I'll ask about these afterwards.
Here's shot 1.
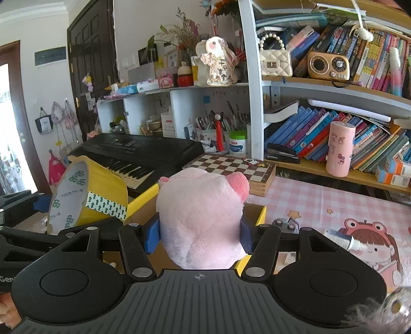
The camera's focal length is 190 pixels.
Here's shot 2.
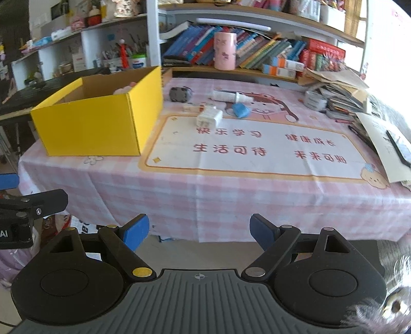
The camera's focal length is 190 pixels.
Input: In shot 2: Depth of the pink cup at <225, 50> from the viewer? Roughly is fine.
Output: About 0.63 m from the camera.
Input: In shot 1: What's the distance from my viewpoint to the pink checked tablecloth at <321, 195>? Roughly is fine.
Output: Somewhere near 0.48 m.
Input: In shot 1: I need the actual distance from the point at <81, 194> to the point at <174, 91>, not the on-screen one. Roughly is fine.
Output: Straight line: 0.75 m.
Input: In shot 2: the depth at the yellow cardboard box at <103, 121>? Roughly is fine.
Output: Around 0.28 m.
